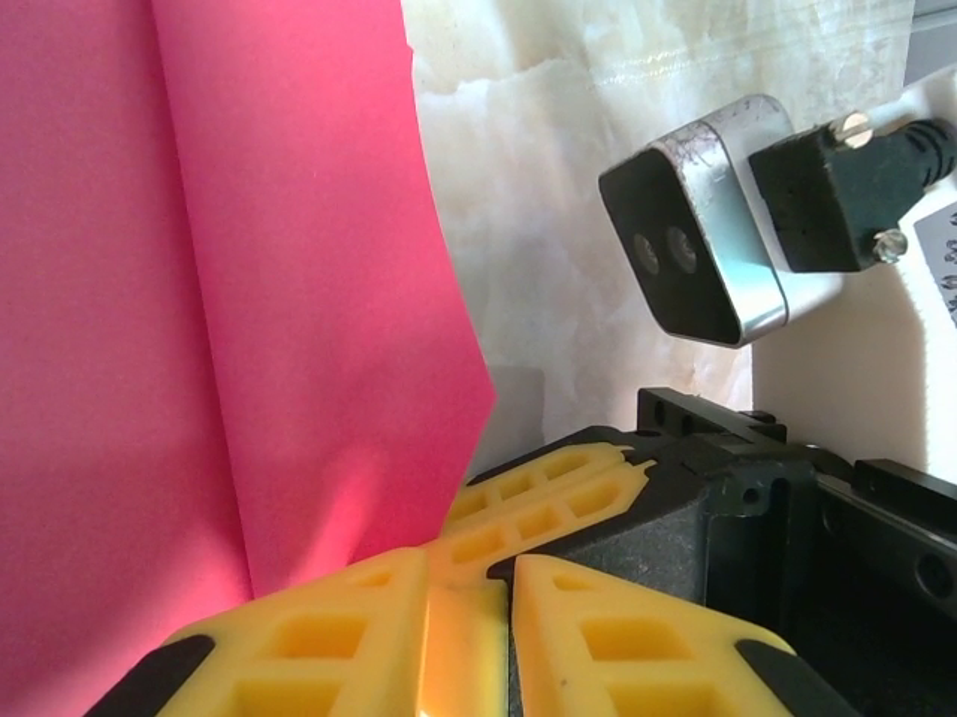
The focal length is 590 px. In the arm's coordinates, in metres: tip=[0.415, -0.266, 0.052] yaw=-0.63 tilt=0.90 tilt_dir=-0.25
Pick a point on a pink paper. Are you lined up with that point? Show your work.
Pink paper: pixel (353, 384)
Where the gripper would land if it went straight down: (473, 578)
Offset right in the image ≈ 0.001 m
Offset up in the image ≈ 0.028 m
Image right, in the arm's axes = (cos(yaw), sin(yaw)) = (cos(-0.63), sin(-0.63)) = (0.808, -0.589)
Image up, in the arm's axes = (-sin(yaw), cos(yaw)) = (0.589, 0.808)
Move = offset right × image right + offset up × image up = 0.001 × (0.808, -0.589) + 0.028 × (0.589, 0.808) = (0.017, 0.022) m
Target = tip + move = (0.415, -0.266) + (0.017, 0.022) = (0.432, -0.244) m
Distance to move = √(0.017² + 0.022²) = 0.028 m
Lined up (within 0.02 m)? 0.028 ≥ 0.02, so no
